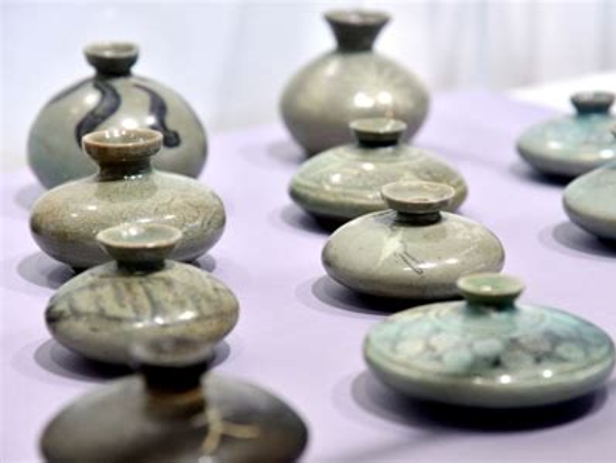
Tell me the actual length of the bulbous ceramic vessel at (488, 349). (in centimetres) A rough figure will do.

Approx. 9 centimeters.

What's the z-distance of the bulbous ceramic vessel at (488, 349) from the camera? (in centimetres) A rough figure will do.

Approx. 84 centimeters.

